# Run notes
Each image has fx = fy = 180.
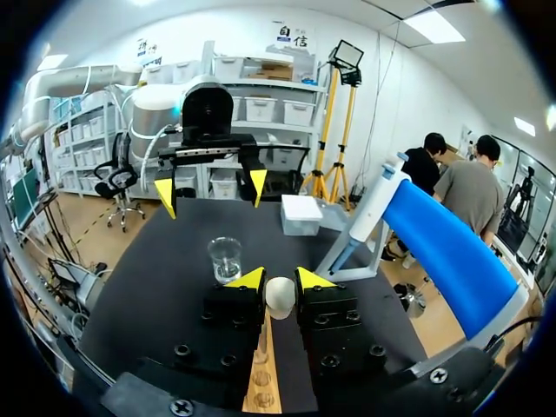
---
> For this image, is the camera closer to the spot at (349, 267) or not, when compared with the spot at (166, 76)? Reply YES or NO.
YES.
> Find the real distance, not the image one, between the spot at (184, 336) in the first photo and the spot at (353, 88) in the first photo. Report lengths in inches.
Roughly 83.1 inches.
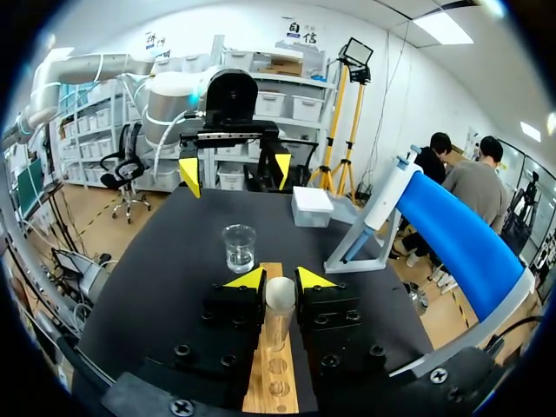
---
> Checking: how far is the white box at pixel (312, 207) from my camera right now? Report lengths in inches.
Roughly 19.6 inches.
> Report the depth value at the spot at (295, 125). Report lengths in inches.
Roughly 76.8 inches.
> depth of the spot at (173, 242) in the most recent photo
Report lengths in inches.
Roughly 15.5 inches.
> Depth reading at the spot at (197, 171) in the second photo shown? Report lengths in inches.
Roughly 6.4 inches.
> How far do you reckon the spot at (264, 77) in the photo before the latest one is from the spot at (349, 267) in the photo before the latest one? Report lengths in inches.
Roughly 66.7 inches.
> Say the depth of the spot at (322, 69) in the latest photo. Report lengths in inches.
Roughly 67.7 inches.
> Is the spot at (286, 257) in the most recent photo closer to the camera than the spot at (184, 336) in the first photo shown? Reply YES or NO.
NO.
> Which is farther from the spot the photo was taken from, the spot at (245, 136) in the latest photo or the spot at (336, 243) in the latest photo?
The spot at (336, 243) in the latest photo.
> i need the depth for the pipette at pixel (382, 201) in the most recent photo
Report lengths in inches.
Roughly 9.5 inches.
